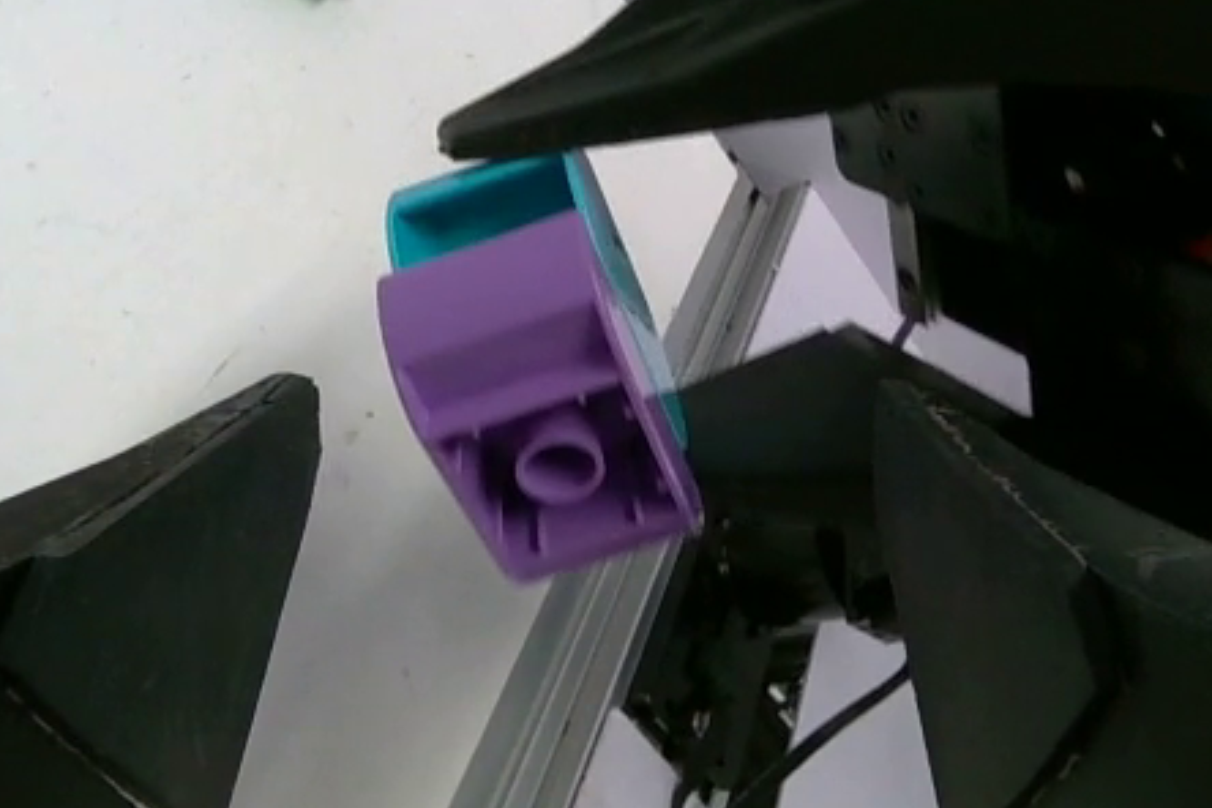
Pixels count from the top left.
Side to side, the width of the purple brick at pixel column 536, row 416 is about 3.5cm.
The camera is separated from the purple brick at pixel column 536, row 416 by 17.1cm.
